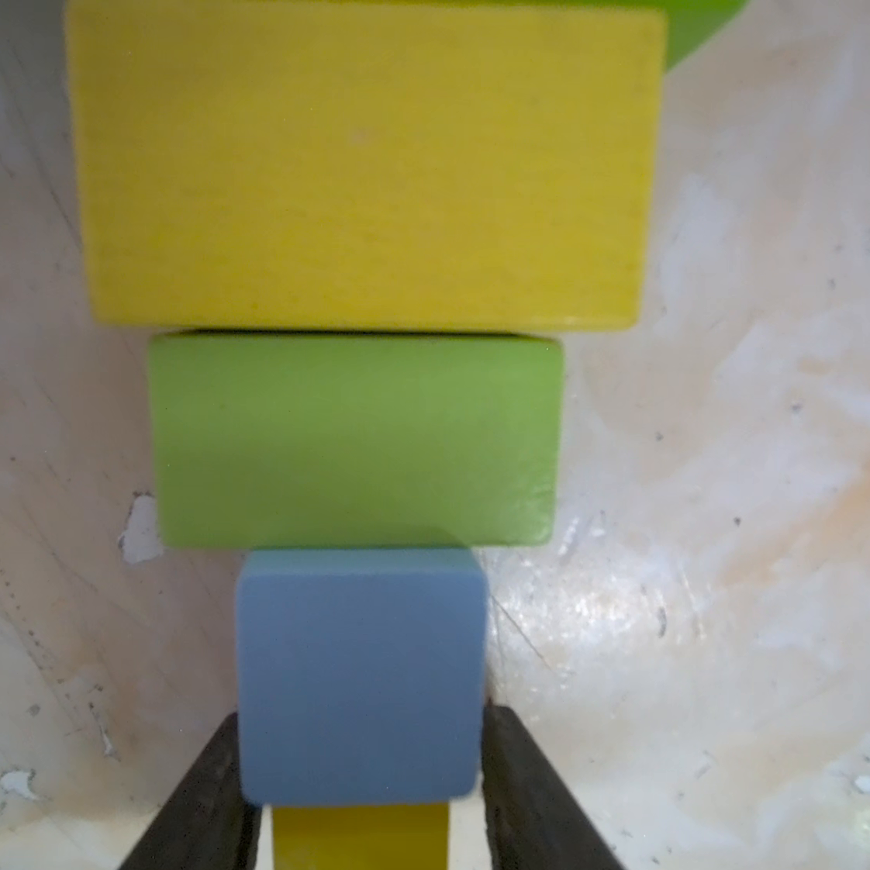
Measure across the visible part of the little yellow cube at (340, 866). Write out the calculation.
Real size ≈ 2.5 cm
Opposite edges: (273, 868), (447, 864)
Apparent size = √((447 - 273)² + (868 - 864)²) = 174 px
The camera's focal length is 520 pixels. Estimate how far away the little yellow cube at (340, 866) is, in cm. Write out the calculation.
Depth = focal length × real size / apparent size = 520 × 2.5 / 174 = 7.5 cm
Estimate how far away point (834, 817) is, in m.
0.105
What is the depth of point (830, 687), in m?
0.099
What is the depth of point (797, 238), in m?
0.083
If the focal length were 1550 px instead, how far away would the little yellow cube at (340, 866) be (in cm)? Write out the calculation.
Depth = focal length × real size / apparent size = 1550 × 2.5 / 174 = 22.3 cm
